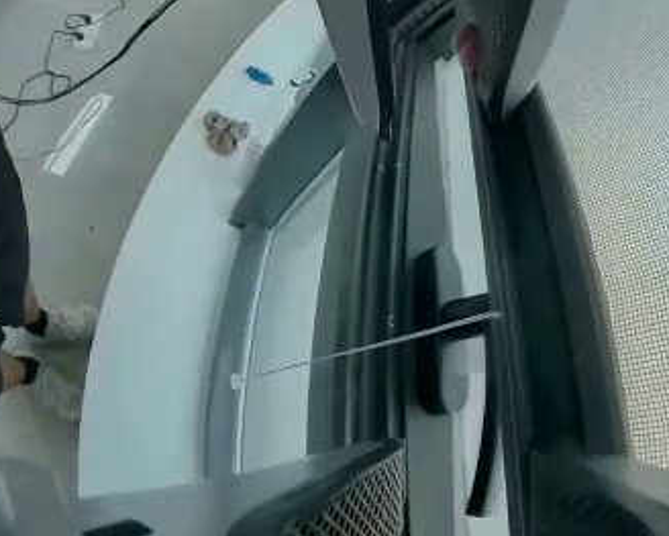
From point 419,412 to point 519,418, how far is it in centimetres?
9.8

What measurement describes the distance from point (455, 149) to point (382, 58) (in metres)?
0.19

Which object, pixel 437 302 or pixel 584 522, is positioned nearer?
pixel 584 522

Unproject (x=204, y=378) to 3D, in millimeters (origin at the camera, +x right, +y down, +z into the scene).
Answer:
(-330, 258, 774)

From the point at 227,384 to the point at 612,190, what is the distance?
32.26 inches

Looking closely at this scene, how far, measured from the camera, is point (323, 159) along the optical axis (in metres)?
0.64

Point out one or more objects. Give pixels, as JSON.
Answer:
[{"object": "bar", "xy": [443, 239]}]

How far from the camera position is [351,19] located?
0.12 meters

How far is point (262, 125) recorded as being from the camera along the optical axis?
3.246ft

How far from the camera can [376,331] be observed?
0.20m

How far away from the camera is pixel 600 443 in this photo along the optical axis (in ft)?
0.22

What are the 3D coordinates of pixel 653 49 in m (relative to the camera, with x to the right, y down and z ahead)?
(0.219, -0.185, 0.124)

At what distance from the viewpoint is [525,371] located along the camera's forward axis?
93 mm

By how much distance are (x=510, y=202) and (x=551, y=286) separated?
43 mm

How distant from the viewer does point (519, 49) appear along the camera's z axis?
4.25 inches

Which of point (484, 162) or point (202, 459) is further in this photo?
point (202, 459)

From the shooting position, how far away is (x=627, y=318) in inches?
4.34

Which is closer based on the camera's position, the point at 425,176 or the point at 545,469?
the point at 545,469
